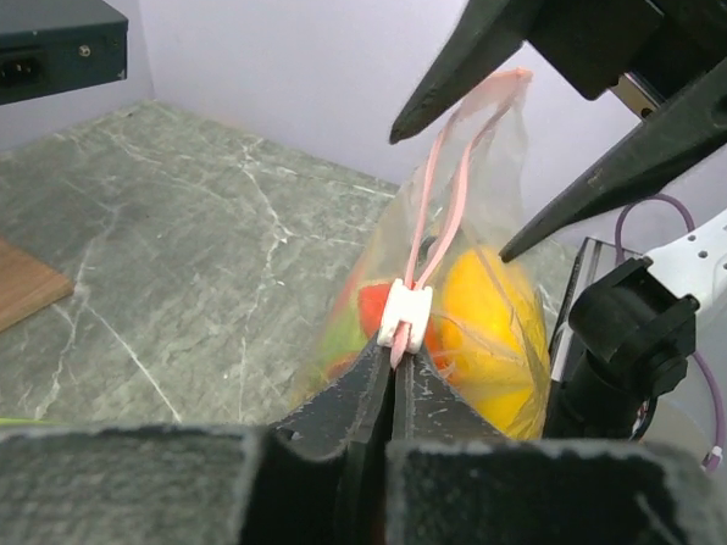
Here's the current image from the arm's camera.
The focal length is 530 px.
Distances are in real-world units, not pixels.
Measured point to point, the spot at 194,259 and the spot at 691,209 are 57.8cm apart.
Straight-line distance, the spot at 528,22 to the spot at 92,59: 28.6cm.
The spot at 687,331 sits 34.7cm from the camera.
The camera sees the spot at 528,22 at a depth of 17.9cm.
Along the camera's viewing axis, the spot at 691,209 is 59.8cm out.
